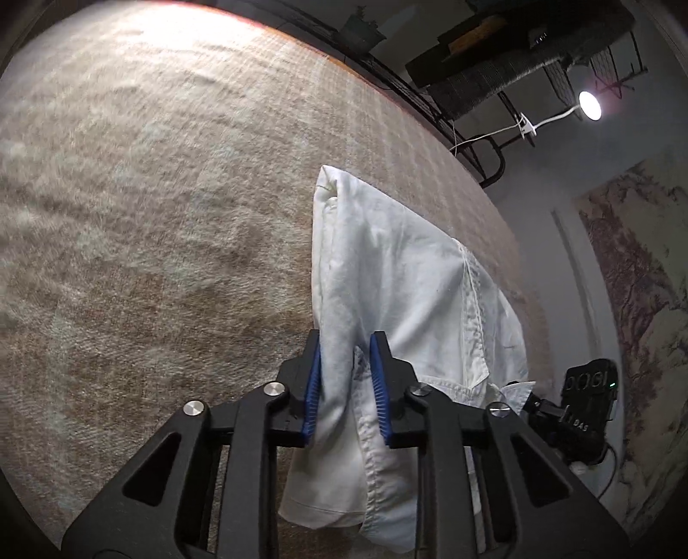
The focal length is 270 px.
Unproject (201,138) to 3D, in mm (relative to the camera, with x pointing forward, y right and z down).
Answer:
(164, -112, -105)

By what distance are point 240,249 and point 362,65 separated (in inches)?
34.86

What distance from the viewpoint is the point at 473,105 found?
2.094ft

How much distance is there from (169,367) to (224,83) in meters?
0.26

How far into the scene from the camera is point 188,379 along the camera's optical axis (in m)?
0.12

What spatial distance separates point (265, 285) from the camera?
0.530ft

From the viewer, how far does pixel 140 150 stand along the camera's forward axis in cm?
13.1

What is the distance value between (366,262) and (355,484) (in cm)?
12.8

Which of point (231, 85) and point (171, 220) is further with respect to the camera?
point (231, 85)

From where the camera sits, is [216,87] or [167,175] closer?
[167,175]

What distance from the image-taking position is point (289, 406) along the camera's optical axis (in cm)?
8.0

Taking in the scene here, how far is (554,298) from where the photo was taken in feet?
3.10

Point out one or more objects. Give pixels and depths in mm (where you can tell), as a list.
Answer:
- white garment (387, 280)
- clip lamp (590, 105)
- tan checked bedspread (151, 224): 127 mm
- metal rail (430, 116): 906 mm

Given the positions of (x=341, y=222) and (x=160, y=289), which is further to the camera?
(x=341, y=222)

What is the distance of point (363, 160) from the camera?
0.27 m

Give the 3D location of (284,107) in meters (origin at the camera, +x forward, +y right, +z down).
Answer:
(0.230, -0.062, -0.172)

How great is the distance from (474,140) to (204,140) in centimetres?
137.8

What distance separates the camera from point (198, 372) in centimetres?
12.0
